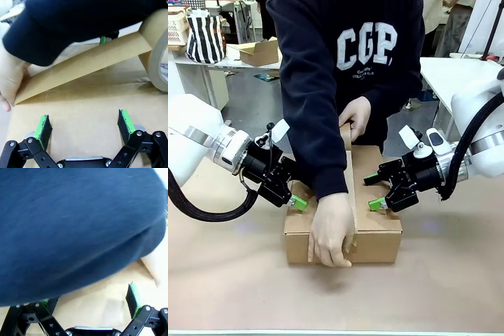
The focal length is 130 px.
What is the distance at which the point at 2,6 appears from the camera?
1.333 ft

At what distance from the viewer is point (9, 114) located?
0.293 metres

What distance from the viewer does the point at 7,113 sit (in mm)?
296

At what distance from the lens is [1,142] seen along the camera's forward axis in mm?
241

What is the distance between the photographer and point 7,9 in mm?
462

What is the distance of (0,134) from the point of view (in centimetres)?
25.4

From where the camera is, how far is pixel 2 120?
283 millimetres
